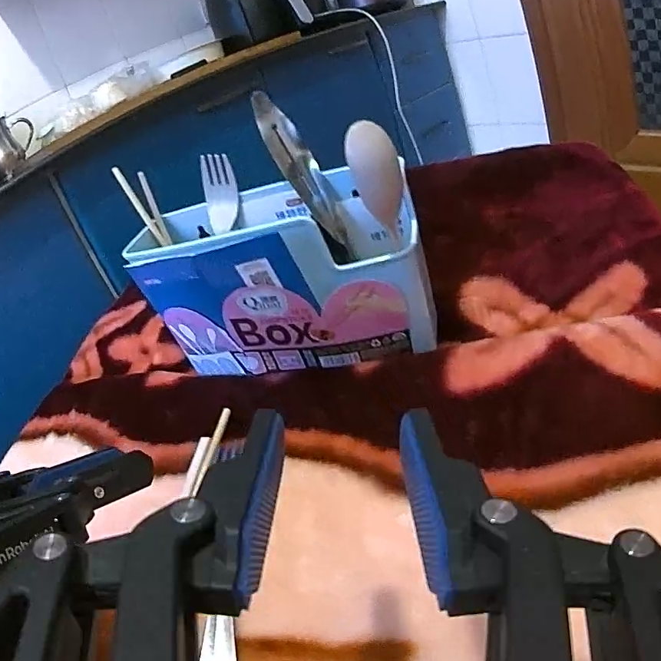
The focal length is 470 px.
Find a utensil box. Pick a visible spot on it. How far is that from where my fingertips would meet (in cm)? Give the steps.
Where the fingertips would meet: pixel (342, 433), depth ~ 12.9 cm
Utensil box: pixel (254, 299), depth ~ 27.8 cm
Forward = object depth - fingertip depth = 27.8 - 12.9 = 14.9 cm
Right of the fingertips ~ -5.1 cm
Down from the fingertips ~ -3.9 cm
Total distance = sqrt(forward**2 + right**2 + down**2) = sqrt(14.9**2 + (-5.1)**2 + (-3.9)**2) = 16.2 cm
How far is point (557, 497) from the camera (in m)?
0.182
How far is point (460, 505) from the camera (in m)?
0.083
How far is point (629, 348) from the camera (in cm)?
23.1
